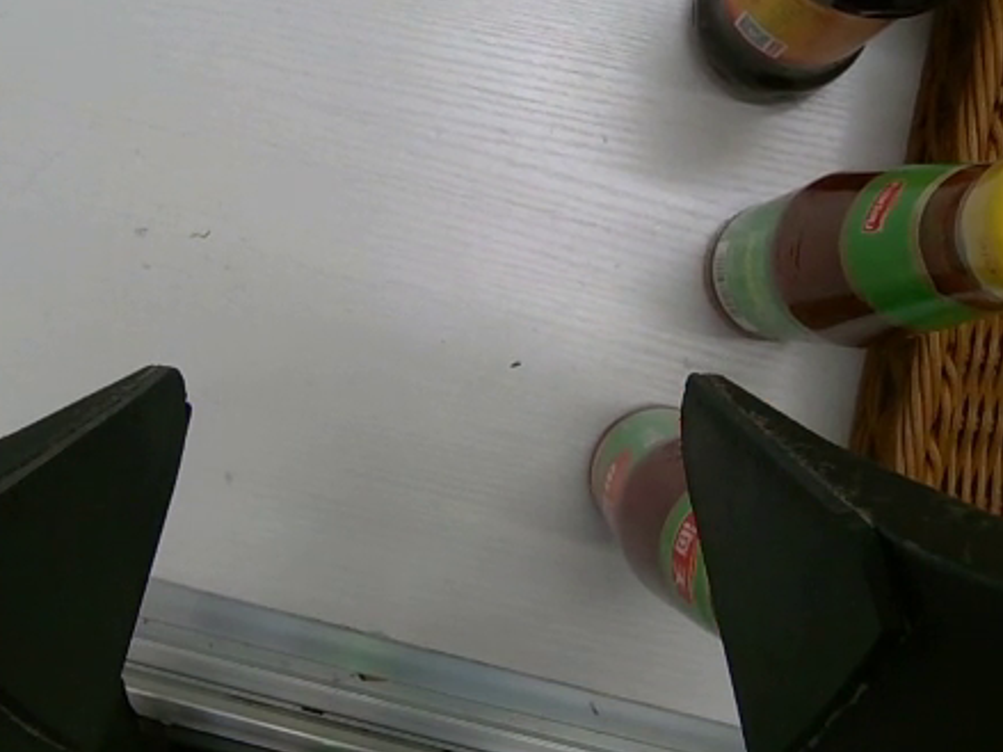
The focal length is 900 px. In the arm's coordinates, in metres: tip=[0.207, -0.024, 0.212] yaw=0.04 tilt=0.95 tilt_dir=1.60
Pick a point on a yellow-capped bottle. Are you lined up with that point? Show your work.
Yellow-capped bottle: pixel (643, 501)
Going straight down, the gripper lands at: (448, 368)
Offset right in the picture ≈ 0.056 m
Offset up in the picture ≈ -0.035 m
Picture right, in the arm's axes = (cos(yaw), sin(yaw)) = (cos(0.04), sin(0.04)) = (0.999, 0.040)
Picture up, in the arm's axes = (-sin(yaw), cos(yaw)) = (-0.040, 0.999)
Move = offset right · picture right + offset up · picture up = 0.056 · (0.999, 0.040) + (-0.035) · (-0.040, 0.999) = (0.057, -0.033) m
New position = tip + move = (0.207, -0.024) + (0.057, -0.033) = (0.264, -0.057) m
Distance to move = √(0.057² + (-0.033)²) = 0.066 m
Lined up (within 0.02 m)? 0.066 ≥ 0.02, so no
